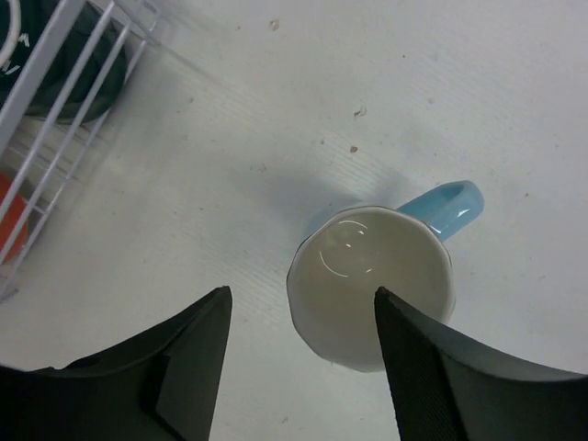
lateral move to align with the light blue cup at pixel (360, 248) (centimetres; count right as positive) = +3.2
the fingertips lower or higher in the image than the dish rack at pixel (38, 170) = lower
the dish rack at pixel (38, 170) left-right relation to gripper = left
